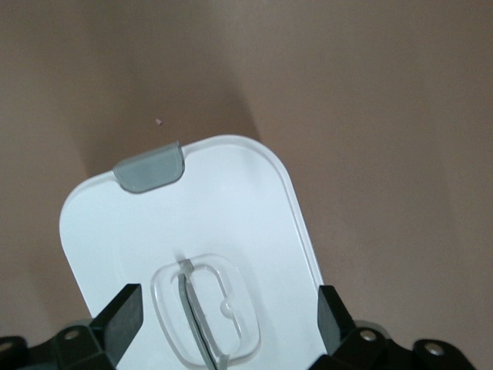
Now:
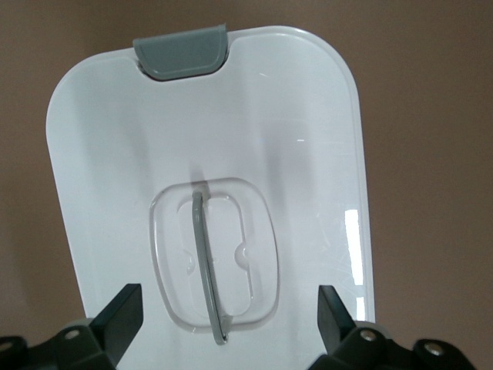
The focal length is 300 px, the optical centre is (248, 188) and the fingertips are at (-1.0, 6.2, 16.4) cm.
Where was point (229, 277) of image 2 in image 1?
[220, 326]
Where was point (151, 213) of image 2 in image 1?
[152, 289]
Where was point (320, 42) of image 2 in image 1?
[255, 144]
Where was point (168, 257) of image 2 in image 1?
[171, 318]
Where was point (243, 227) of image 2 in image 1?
[222, 287]
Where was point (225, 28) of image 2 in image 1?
[178, 144]
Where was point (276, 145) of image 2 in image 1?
[234, 226]
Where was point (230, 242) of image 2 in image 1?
[215, 300]
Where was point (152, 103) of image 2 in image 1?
[136, 210]
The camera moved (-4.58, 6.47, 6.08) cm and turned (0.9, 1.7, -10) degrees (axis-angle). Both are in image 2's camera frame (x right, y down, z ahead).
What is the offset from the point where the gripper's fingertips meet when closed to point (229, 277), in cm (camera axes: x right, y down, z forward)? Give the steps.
Match in image 1: (220, 326)
Lens distortion: small
Corrected for the turn = (220, 326) rotated by (-0.9, -1.7, 10) degrees = (187, 325)
Parallax in y = 325 − 277 = 48 px
Pixels from centre = 325 − 188 = 137 px
Depth = (focal length × move down − pixels from centre × move ahead) ÷ parallax = (300 × 6.47 − 137 × 6.08) ÷ 48 = (1941 − 832.96) ÷ 48 = 1108.04 ÷ 48 = 23.1 cm
Right of the camera = (x − centre x) × depth ÷ focal length = (229 − 248) × 23.1 ÷ 300 = -1.5 cm
Down from the camera = (y − centre y) × depth ÷ focal length = (277 − 188) × 23.1 ÷ 300 = 6.9 cm
From the fingertips = (right, down, depth) − fingertips = (-1.5, 6.9, 23.1) − (-1.0, 6.2, 16.4) = (-0.5, 0.7, 6.7) cm
Between the fingers? no
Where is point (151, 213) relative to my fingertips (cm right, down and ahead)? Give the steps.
Match in image 1: (152, 289)
Lens distortion: small
Corrected for the turn = (152, 289) rotated by (-0.9, -1.7, 10) degrees = (125, 276)
Parallax in y = 276 − 213 = 63 px
Pixels from centre = 276 − 188 = 88 px
Depth = (focal length × move down − pixels from centre × move ahead) ÷ parallax = (300 × 6.47 − 88 × 6.08) ÷ 63 = (1941 − 535.04) ÷ 63 = 1405.96 ÷ 63 = 22.3 cm
Right of the camera = (x − centre x) × depth ÷ focal length = (151 − 248) × 22.3 ÷ 300 = -7.2 cm
Down from the camera = (y − centre y) × depth ÷ focal length = (213 − 188) × 22.3 ÷ 300 = 1.9 cm
From the fingertips = (right, down, depth) − fingertips = (-7.2, 1.9, 22.3) − (-1.0, 6.2, 16.4) = (-6.2, -4.3, 5.9) cm
Between the fingers? no
